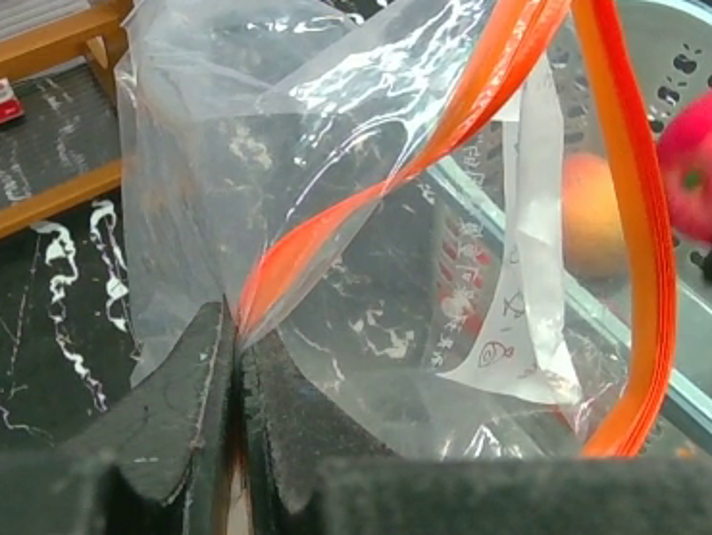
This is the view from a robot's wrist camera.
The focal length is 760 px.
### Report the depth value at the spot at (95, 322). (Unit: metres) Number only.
0.504

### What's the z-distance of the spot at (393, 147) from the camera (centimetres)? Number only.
14.4

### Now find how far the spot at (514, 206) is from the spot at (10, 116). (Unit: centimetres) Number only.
52.9

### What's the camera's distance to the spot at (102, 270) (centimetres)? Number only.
52.8

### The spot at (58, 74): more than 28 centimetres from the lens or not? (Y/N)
Y.

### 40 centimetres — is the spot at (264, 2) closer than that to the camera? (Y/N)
Y.

